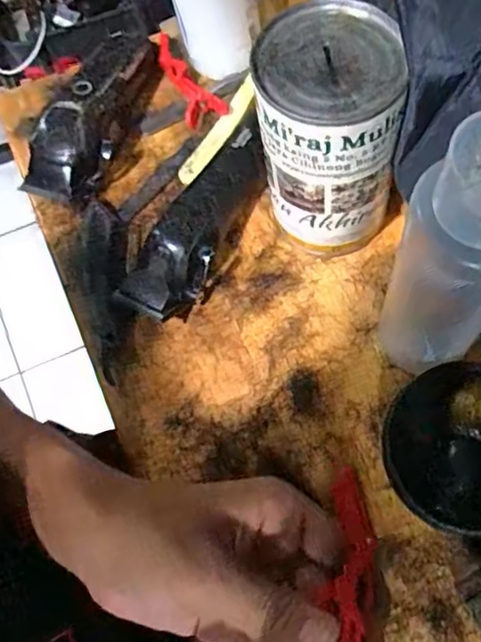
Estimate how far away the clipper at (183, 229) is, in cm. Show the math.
Edge pixels: (256, 114), (146, 316)
Physical span ≈ 16.7 cm
Apparent span = √((256 − 146)² + (316 − 114)²) = 230 px
Focal length ≈ 550 px
Distance = focal length × physical span / apparent span = 550 × 16.7 / 230 = 39.9 cm
